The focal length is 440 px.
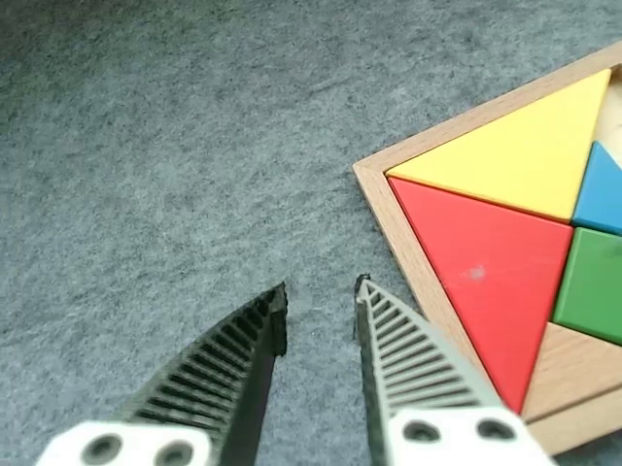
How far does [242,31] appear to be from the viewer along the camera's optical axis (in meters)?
0.24

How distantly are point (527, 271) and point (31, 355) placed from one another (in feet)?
0.69

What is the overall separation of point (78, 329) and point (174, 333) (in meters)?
0.05

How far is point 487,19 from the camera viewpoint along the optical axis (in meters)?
0.21

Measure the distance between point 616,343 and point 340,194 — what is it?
11.1 cm

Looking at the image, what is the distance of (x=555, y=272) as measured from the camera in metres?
0.15

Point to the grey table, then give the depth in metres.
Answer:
(147, 146), 0.229 metres

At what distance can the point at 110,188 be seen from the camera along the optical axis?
225 millimetres

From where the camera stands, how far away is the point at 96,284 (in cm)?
20.5

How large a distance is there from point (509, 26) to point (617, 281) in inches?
4.93

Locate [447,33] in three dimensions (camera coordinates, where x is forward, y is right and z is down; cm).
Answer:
(20.9, 6.5, -9.5)

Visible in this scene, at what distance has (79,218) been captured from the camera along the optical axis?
0.22 meters

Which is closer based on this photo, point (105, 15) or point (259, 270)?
point (259, 270)

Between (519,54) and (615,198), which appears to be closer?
(615,198)

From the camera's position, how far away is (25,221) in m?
0.23

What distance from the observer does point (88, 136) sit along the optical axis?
0.798ft

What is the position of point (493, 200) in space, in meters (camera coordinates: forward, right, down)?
(0.163, 0.068, -0.012)
